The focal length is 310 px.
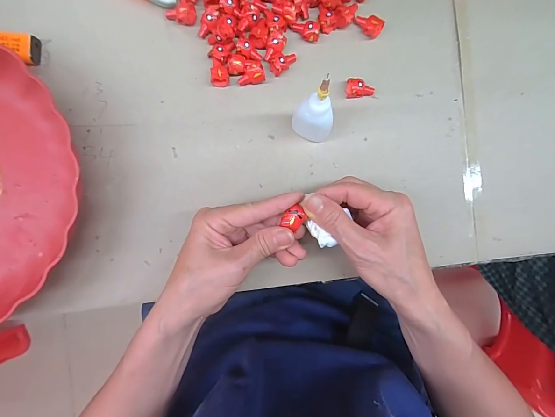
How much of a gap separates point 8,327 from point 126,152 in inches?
37.21

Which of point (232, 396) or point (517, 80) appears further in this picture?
point (517, 80)

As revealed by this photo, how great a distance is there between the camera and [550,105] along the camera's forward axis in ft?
1.014

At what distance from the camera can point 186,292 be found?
0.734 feet

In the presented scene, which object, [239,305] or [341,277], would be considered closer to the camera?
[341,277]

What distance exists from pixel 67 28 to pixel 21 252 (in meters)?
0.207

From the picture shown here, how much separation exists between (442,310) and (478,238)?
0.118 m

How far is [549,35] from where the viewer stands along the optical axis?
30.6 cm

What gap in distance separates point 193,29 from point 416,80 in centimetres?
22.0

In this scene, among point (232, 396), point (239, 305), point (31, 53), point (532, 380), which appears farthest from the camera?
point (532, 380)

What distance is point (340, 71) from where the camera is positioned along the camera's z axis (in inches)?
11.80

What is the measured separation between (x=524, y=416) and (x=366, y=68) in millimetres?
343

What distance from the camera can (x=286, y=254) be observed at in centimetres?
25.2

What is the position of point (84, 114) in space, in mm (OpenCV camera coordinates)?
(-176, -85, 282)

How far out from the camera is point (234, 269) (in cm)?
22.3

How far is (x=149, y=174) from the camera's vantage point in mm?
286

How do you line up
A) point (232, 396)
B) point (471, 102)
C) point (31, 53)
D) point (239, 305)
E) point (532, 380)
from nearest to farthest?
1. point (232, 396)
2. point (31, 53)
3. point (471, 102)
4. point (239, 305)
5. point (532, 380)

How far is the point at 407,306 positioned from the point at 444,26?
27.3cm

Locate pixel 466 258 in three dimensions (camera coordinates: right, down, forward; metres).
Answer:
(0.186, 0.049, 0.304)

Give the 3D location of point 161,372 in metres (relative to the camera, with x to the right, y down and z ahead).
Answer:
(-0.093, 0.132, 0.247)

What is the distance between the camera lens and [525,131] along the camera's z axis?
302mm

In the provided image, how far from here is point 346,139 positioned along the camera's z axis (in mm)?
299

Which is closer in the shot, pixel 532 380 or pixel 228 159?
pixel 228 159
